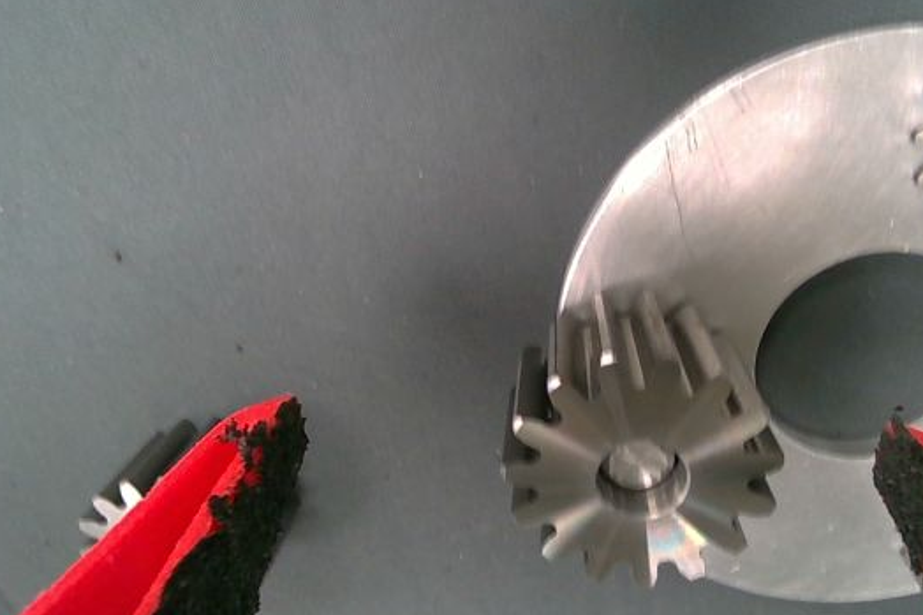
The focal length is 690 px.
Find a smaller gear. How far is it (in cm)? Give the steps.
Position in the image: (640, 443)
Edge pixels: (520, 522), (742, 370)
Apparent span = sqrt((742 - 520)^2 + (522 - 370)^2) = 269 px
Physical span: about 4.9 cm
Depth = focal length * physical span / apparent span = 690 * 4.9 / 269 = 12.6 cm
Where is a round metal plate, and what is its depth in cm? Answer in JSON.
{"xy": [781, 175], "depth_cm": 13.3}
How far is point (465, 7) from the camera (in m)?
0.131
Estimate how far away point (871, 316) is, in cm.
15.1
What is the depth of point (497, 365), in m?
0.159
